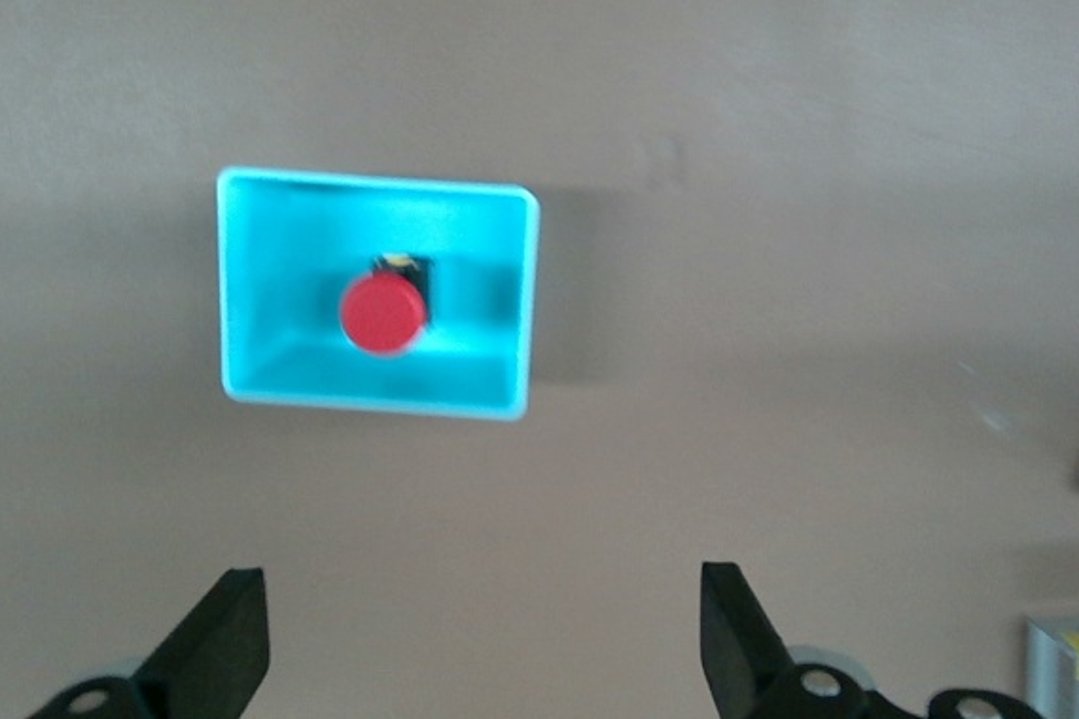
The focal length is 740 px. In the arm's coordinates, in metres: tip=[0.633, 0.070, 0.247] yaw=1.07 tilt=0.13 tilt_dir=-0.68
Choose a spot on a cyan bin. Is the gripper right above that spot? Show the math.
Cyan bin: pixel (254, 279)
Where the gripper would land: (521, 351)
Offset right in the image ≈ -0.132 m
Offset up in the image ≈ 0.033 m
Image right, in the arm's axes = (cos(yaw), sin(yaw)) = (cos(1.07), sin(1.07)) = (0.480, 0.877)
Image up, in the arm's axes = (-sin(yaw), cos(yaw)) = (-0.877, 0.480)
Move = offset right × image right + offset up × image up = -0.132 × (0.480, 0.877) + 0.033 × (-0.877, 0.480) = (-0.092, -0.100) m
Goal = tip + move = (0.633, 0.070) + (-0.092, -0.100) = (0.541, -0.030) m
Distance to move = √((-0.092)² + (-0.100)²) = 0.136 m
Lined up (within 0.02 m)? 0.136 ≥ 0.02, so no
